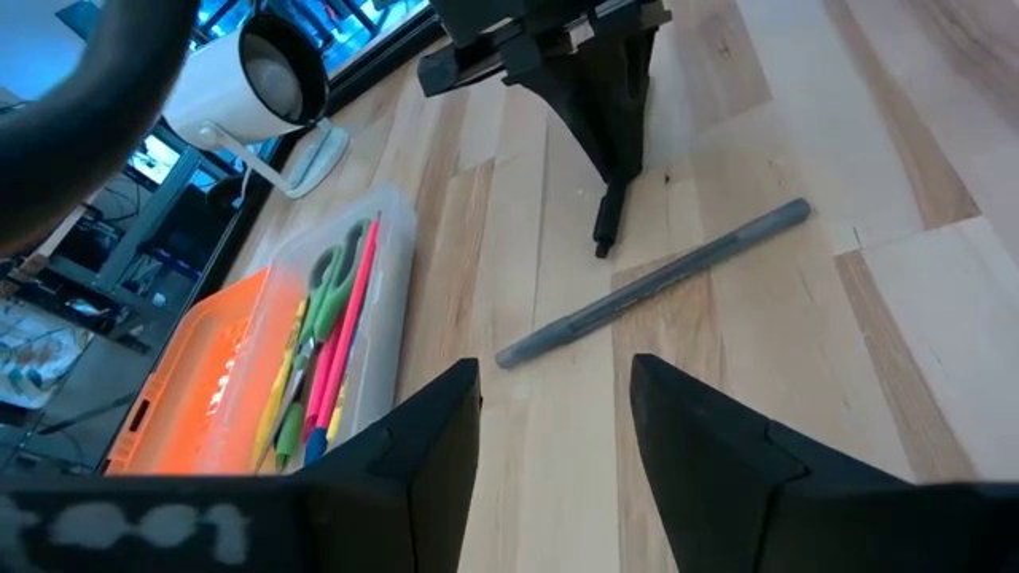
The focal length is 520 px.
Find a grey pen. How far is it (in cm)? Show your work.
Position in the image: (653, 284)
Edges: (499, 364), (809, 205)
Size in the image = sqrt((809 - 499)**2 + (364 - 205)**2) = 348 px
Actual size ~ 15.3 cm
Distance from the camera = focal length * actual size / size in the image = 520 * 15.3 / 348 = 22.9 cm
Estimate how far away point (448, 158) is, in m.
0.427
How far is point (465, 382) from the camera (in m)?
0.091
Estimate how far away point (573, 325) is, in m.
0.244
